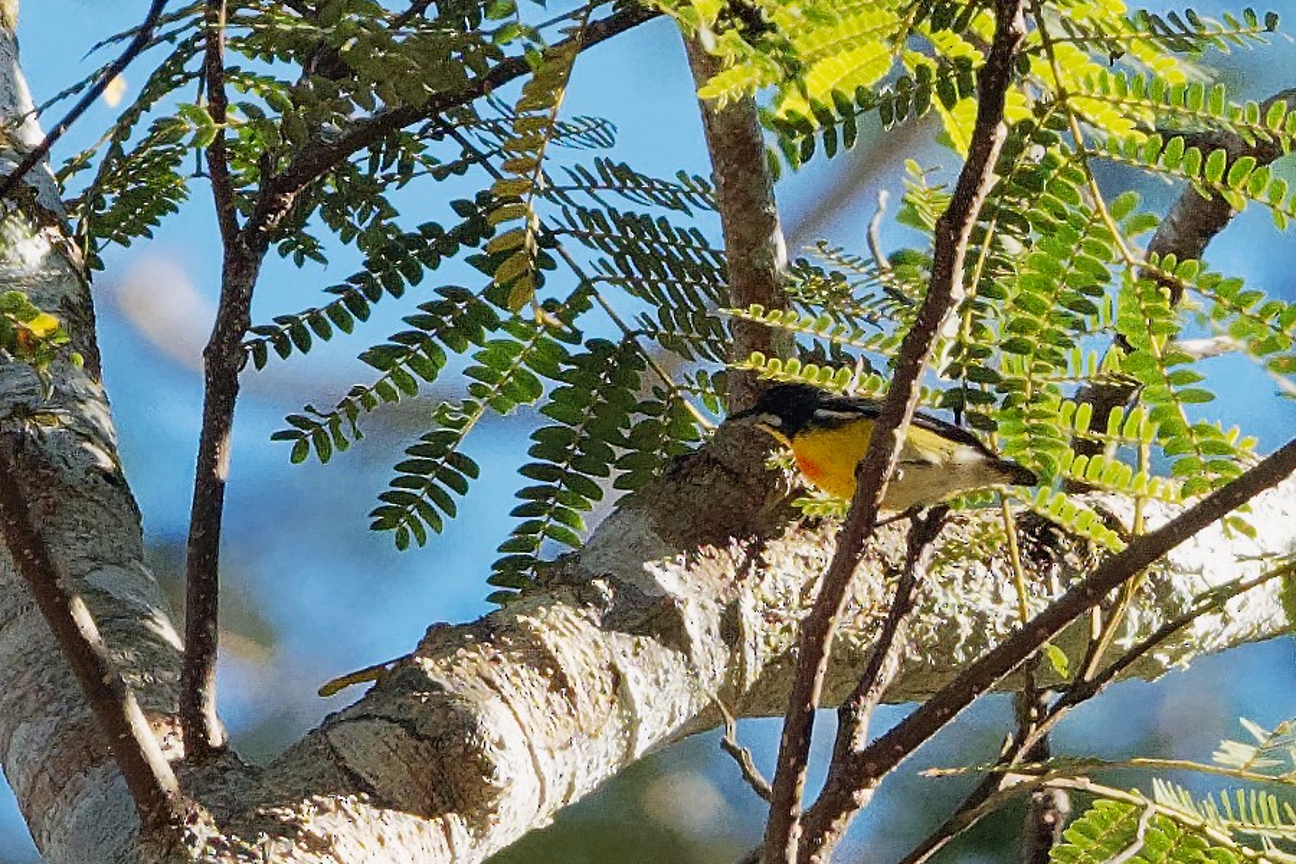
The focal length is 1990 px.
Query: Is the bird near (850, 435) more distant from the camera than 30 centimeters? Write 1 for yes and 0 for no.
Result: 1
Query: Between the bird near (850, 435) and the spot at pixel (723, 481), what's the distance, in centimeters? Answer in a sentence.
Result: I'd say 5.6 centimeters.
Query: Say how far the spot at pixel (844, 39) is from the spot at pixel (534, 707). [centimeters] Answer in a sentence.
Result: That's roughly 18.9 centimeters.
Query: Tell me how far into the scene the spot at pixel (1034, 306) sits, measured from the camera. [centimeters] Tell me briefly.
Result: Estimated at 49.9 centimeters.
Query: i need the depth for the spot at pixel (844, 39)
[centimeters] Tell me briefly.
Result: 45.4 centimeters.
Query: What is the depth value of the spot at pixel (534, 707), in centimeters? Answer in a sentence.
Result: Its depth is about 51.7 centimeters.
